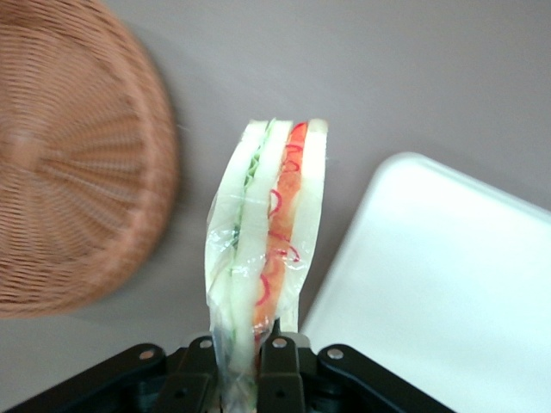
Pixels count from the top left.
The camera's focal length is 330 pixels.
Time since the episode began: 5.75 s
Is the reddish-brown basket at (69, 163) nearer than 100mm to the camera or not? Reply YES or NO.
NO

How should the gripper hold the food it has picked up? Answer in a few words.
Gently, without squashing it.

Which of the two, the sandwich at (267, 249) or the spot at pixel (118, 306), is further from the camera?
spot at pixel (118, 306)

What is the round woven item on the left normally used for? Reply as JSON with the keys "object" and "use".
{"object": "wicker basket", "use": "holding or serving items such as bread or fruit"}

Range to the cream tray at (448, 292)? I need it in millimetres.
346

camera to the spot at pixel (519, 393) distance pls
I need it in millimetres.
369

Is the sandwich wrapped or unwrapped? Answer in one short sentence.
The sandwich is wrapped in clear plastic.

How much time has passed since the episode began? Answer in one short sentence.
5.75 s have passed since the episode began.

